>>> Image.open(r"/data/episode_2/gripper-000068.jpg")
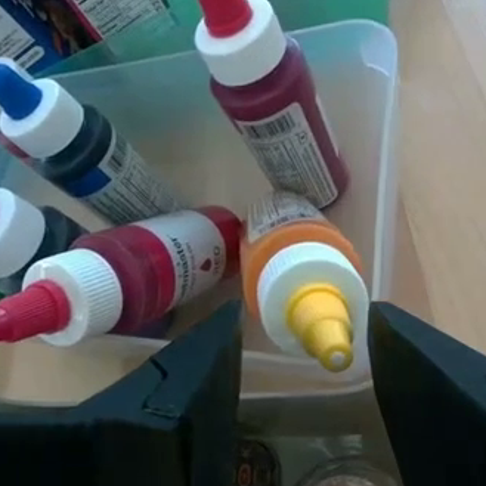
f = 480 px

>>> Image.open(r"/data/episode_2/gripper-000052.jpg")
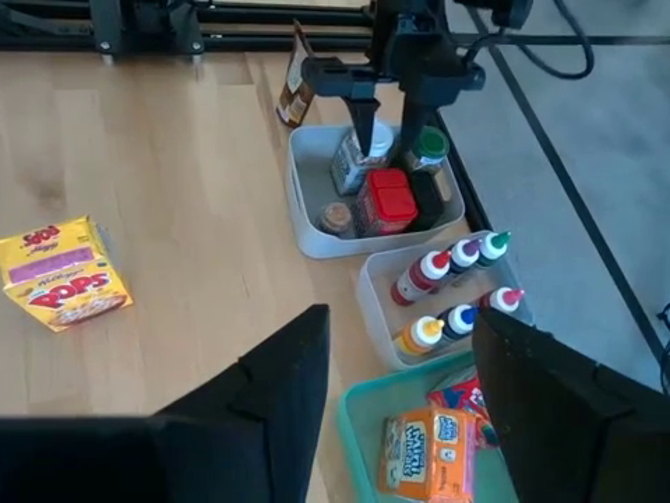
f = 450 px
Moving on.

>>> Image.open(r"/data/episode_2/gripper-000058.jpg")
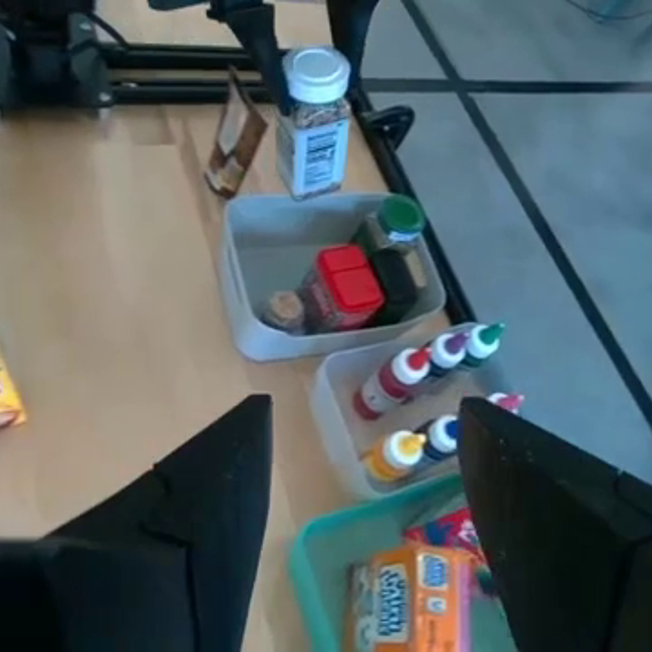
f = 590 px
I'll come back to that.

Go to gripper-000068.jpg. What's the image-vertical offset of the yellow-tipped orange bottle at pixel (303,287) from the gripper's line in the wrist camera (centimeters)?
Up by 0.6 centimetres
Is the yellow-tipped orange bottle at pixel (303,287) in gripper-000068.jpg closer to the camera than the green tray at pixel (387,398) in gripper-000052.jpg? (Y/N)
Y
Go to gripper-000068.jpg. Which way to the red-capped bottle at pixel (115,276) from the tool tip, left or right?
Left
